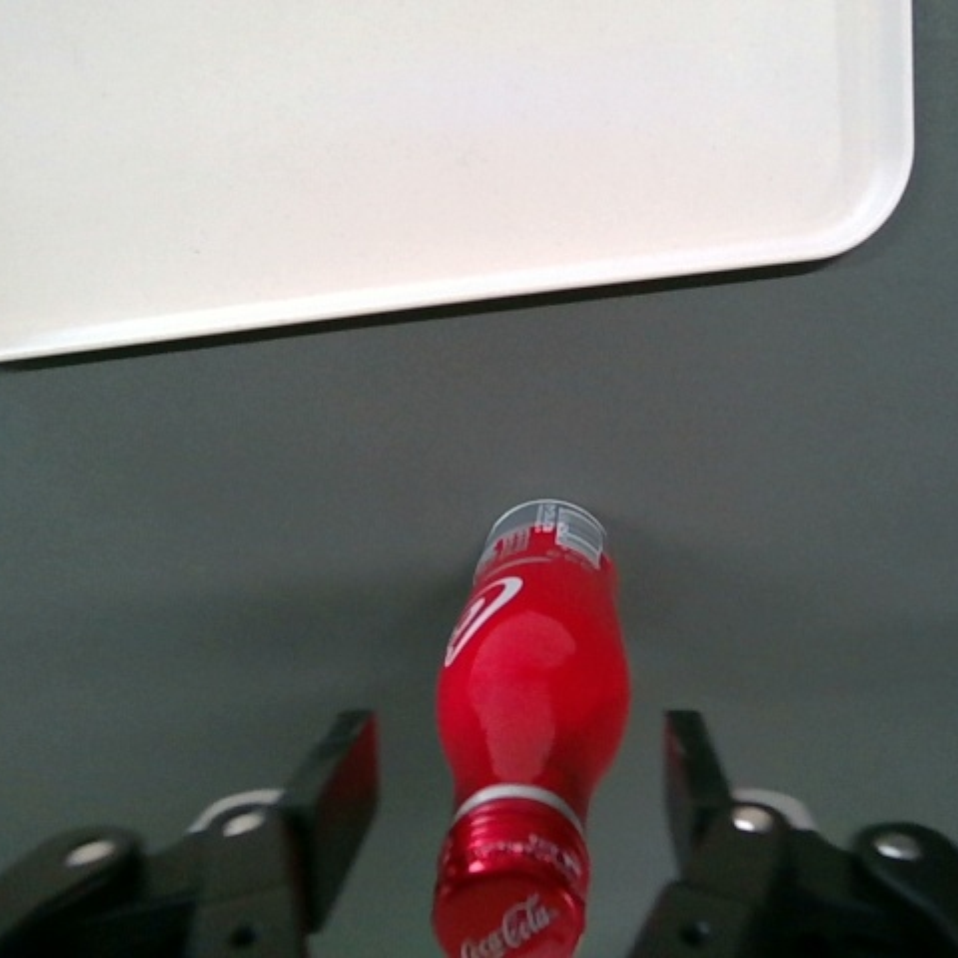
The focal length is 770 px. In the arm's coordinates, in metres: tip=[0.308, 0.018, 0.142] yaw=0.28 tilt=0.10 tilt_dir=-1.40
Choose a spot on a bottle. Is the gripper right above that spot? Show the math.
Bottle: at (533, 683)
Going straight down, the gripper lands at: (510, 743)
Gap right in the image ≈ 0.003 m
Gap up in the image ≈ -0.001 m
Image right, in the arm's axes = (cos(yaw), sin(yaw)) = (cos(0.28), sin(0.28)) = (0.961, 0.276)
Image up, in the arm's axes = (-sin(yaw), cos(yaw)) = (-0.276, 0.961)
Move = gap right · image right + gap up · image up = 0.003 · (0.961, 0.276) + (-0.001) · (-0.276, 0.961) = (0.003, 0.000) m
New position = tip + move = (0.308, 0.018) + (0.003, 0.000) = (0.311, 0.018) m
Distance to move = √(0.003² + 0.000²) = 0.003 m
Lined up (within 0.02 m)? 0.003 < 0.02, so yes
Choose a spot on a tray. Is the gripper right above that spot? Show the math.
Tray: at (142, 170)
Going straight down, the gripper lands at: (510, 743)
Gap right in the image ≈ -0.140 m
Gap up in the image ≈ 0.137 m
Image right, in the arm's axes = (cos(yaw), sin(yaw)) = (cos(0.28), sin(0.28)) = (0.961, 0.276)
Image up, in the arm's axes = (-sin(yaw), cos(yaw)) = (-0.276, 0.961)
Move = gap right · image right + gap up · image up = -0.140 · (0.961, 0.276) + 0.137 · (-0.276, 0.961) = (-0.172, 0.093) m
New position = tip + move = (0.308, 0.018) + (-0.172, 0.093) = (0.136, 0.111) m
Distance to move = √((-0.172)² + 0.093²) = 0.196 m
Lined up (within 0.02 m)? 0.196 ≥ 0.02, so no
